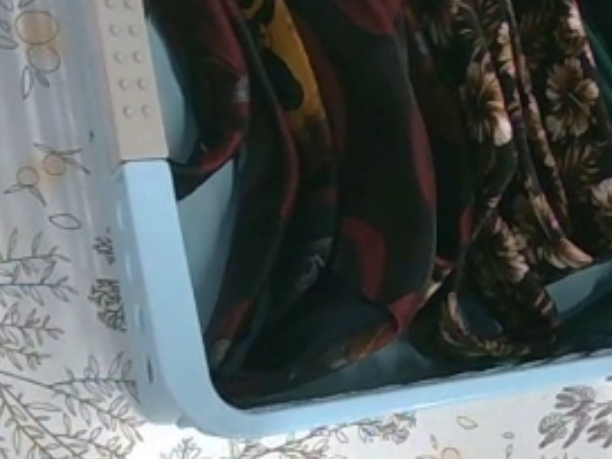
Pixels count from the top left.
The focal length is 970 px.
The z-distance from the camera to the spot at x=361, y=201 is twenty-eight centimetres.
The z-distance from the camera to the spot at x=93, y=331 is twenty-nine centimetres.
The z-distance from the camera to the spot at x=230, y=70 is twenty-nine centimetres.
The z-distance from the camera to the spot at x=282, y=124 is thirty centimetres.
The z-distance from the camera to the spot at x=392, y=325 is twenty-three centimetres.
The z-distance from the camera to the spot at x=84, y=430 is twenty-eight centimetres.
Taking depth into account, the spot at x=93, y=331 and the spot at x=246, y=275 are five centimetres apart.
